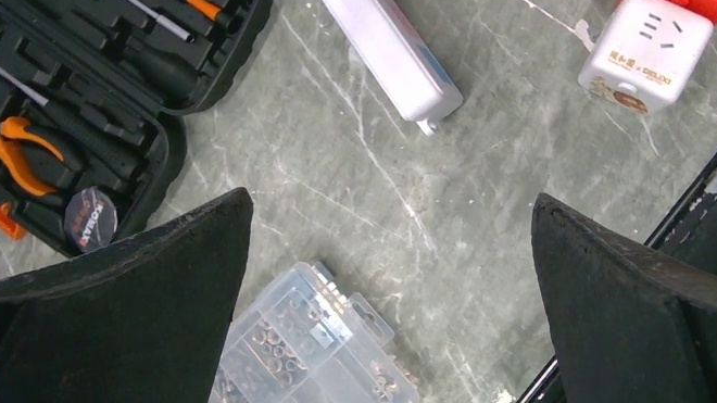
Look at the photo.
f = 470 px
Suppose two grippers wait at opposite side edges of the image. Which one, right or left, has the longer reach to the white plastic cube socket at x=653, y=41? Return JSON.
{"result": "left"}
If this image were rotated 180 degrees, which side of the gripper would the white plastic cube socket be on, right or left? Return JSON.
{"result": "left"}
